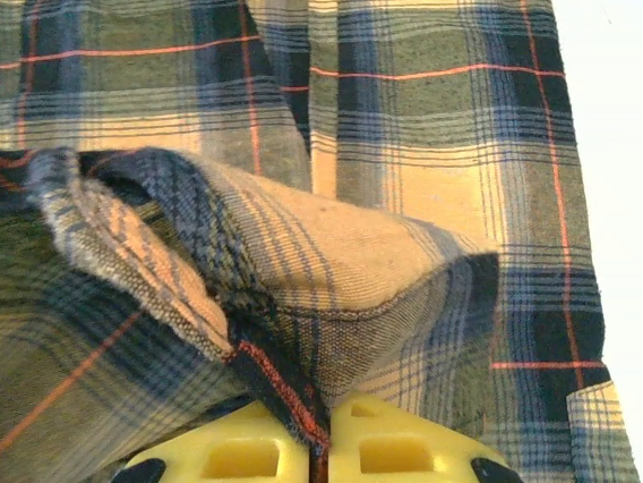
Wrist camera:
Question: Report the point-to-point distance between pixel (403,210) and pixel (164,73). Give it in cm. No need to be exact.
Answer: Approximately 13 cm.

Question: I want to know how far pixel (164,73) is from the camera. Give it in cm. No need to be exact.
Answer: The camera is 21 cm from pixel (164,73).

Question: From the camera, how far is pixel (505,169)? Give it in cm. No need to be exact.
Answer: About 19 cm.

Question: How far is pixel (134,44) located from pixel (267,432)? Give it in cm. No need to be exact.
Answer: About 20 cm.

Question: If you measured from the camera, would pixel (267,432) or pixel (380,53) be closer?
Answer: It looks like pixel (267,432) is nearer.

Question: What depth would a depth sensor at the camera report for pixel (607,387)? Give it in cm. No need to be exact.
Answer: Somewhere near 17 cm.

